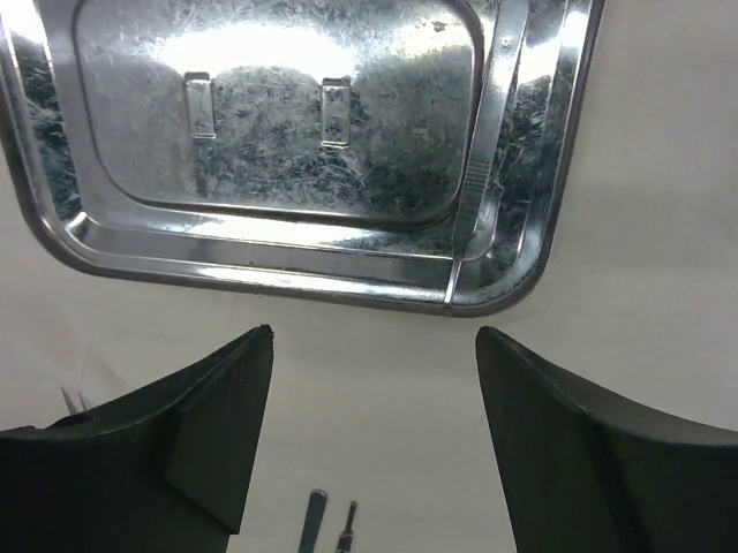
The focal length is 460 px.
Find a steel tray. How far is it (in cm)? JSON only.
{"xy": [245, 144], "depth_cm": 20.1}
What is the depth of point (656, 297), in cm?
20.0
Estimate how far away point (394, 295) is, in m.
0.22
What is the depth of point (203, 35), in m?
0.18
